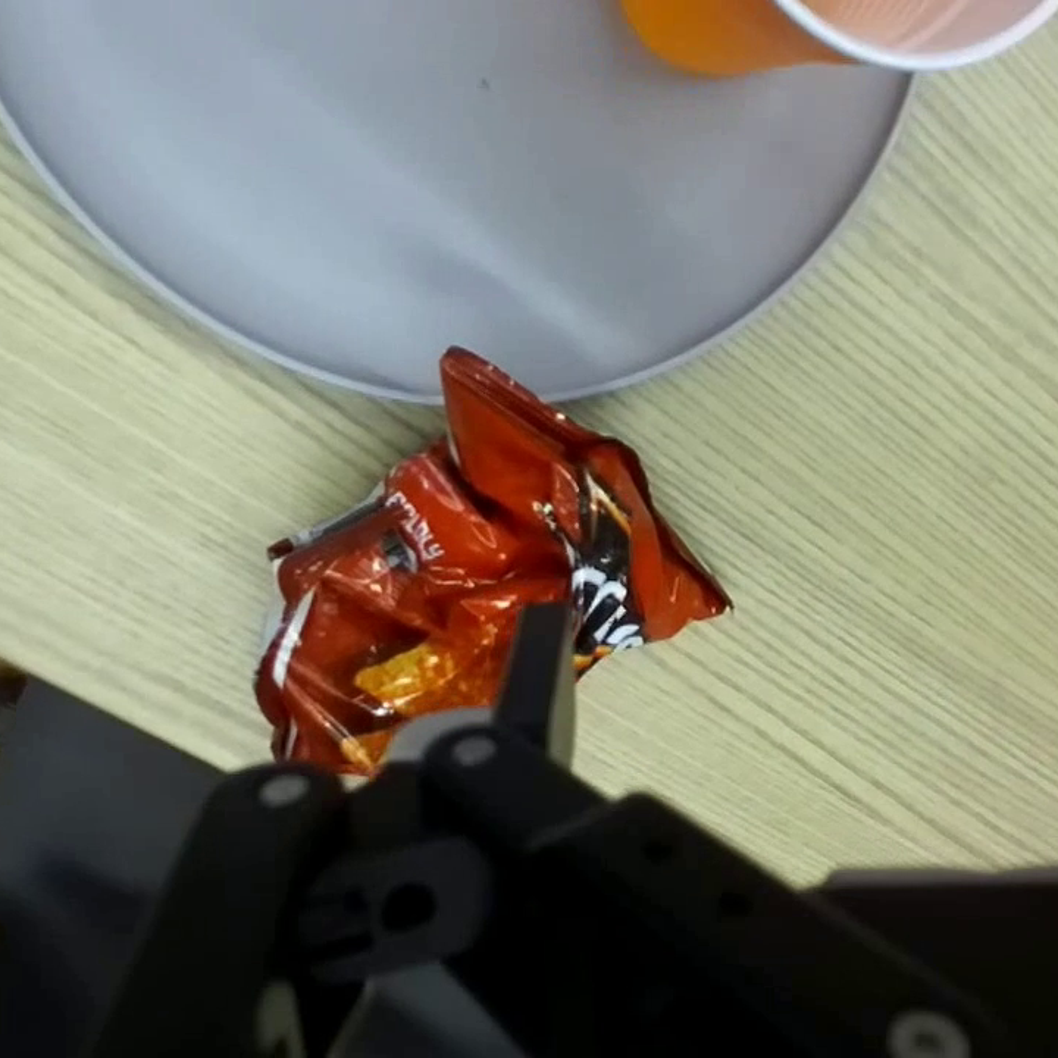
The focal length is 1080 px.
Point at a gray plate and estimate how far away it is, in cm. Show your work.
Location: (299, 177)
Edge pixels: (60, 202), (854, 202)
Size in pixels = 854 - 60 = 794 px
Physical size ≈ 22.1 cm
Depth = focal length * physical size / size in pixels = 1080 * 22.1 / 794 = 30.1 cm
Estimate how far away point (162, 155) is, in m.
0.28
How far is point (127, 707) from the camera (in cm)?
32.1
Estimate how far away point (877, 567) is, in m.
0.37
